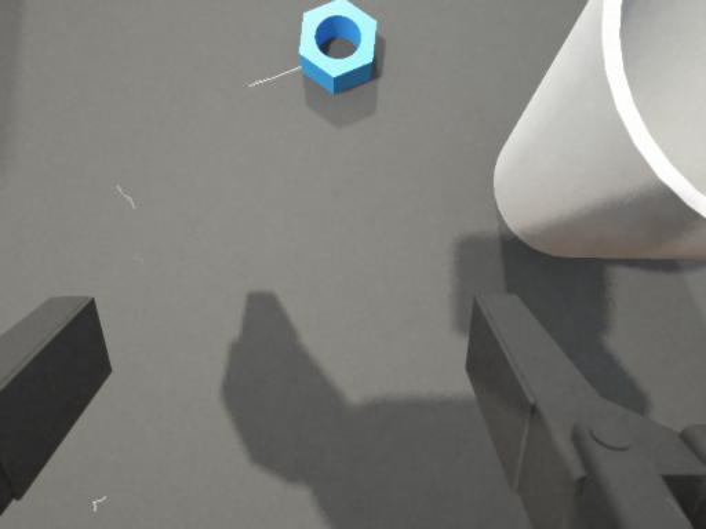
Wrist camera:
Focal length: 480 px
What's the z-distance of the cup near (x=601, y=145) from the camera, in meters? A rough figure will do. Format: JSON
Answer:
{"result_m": 0.09}
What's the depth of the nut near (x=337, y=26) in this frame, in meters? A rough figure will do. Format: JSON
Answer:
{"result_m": 0.18}
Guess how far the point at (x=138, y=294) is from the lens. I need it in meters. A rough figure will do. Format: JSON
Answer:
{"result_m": 0.17}
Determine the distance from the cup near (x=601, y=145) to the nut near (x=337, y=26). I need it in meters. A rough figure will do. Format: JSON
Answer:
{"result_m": 0.12}
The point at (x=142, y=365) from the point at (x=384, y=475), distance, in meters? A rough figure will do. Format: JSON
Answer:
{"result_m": 0.09}
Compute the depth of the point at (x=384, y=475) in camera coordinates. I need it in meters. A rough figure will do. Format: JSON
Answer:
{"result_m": 0.17}
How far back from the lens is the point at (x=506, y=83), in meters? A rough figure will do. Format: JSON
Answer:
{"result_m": 0.18}
